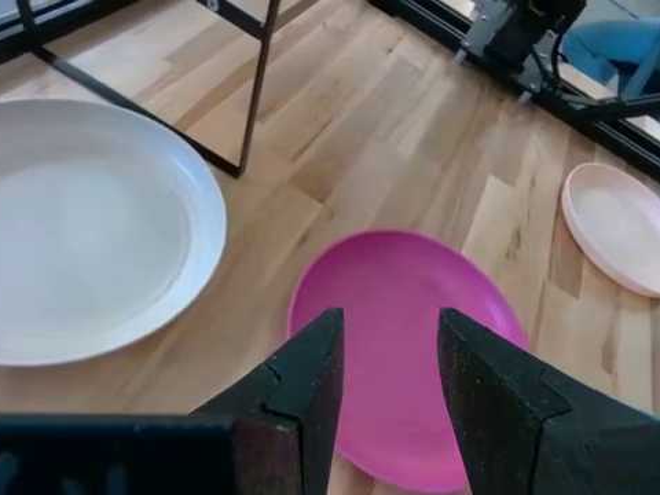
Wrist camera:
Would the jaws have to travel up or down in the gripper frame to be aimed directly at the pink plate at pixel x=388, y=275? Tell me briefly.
It's down.

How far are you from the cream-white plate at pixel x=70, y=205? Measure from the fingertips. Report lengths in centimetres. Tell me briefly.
roughly 29.4 centimeters

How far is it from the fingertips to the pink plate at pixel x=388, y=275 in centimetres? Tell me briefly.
About 26.4 centimeters from the pink plate at pixel x=388, y=275.

